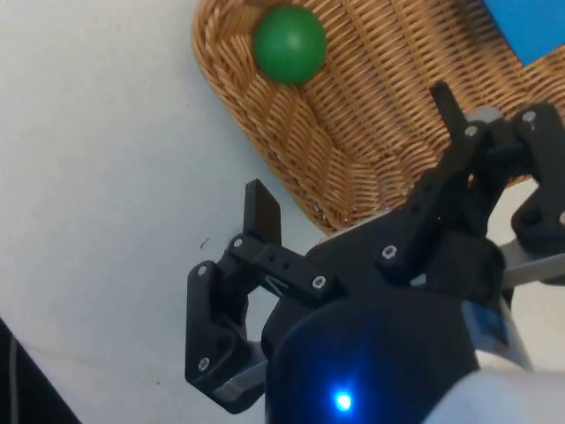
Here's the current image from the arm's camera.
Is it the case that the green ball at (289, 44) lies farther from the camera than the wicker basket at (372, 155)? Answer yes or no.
no

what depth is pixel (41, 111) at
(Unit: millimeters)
395 mm

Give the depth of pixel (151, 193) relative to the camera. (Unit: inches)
17.2 in

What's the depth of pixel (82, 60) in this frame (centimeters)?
37.0 cm

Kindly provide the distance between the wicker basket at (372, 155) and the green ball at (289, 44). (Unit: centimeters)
11.1 cm

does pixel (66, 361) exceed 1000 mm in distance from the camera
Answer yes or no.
no

